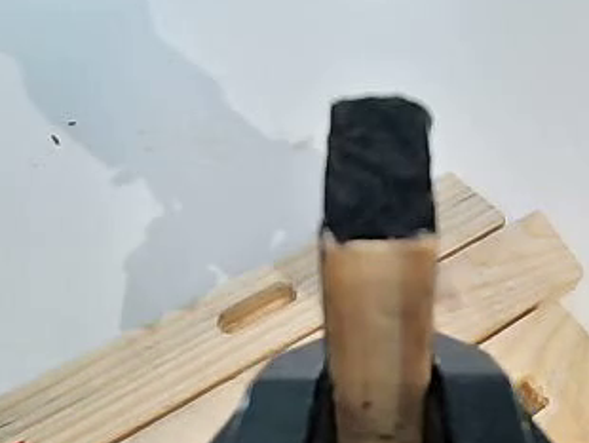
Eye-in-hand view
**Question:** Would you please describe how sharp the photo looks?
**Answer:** Somewhat soft and blurry.

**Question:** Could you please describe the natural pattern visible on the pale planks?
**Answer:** The planks show wood grain lines running along their length.

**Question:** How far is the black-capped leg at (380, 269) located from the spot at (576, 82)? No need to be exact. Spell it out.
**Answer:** Two hundred ninety-eight millimetres

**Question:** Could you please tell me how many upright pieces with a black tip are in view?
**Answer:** There is one upright piece with a black tip.

